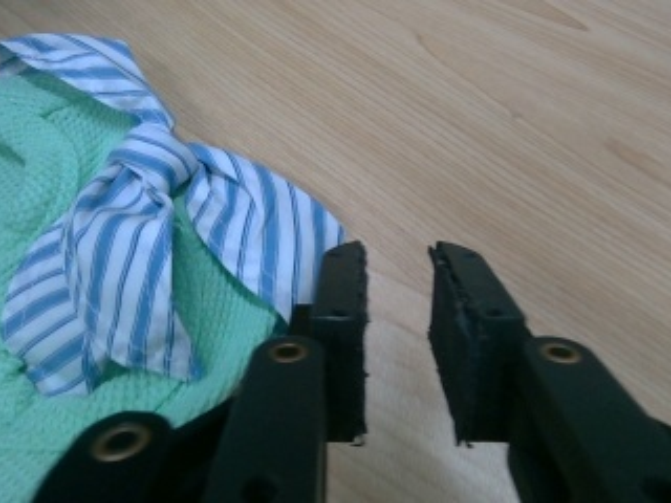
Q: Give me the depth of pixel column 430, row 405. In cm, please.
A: 13.0 cm
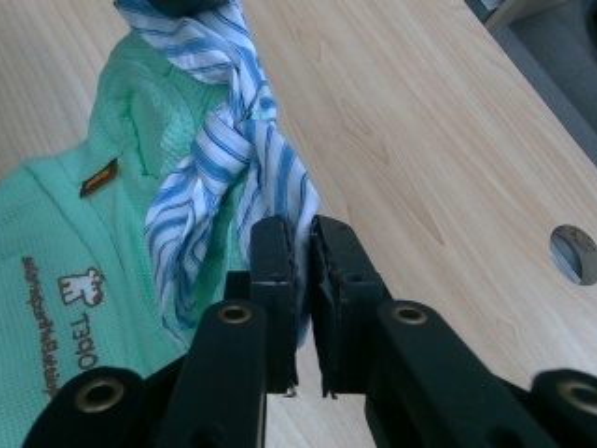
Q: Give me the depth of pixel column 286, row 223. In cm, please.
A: 8.7 cm
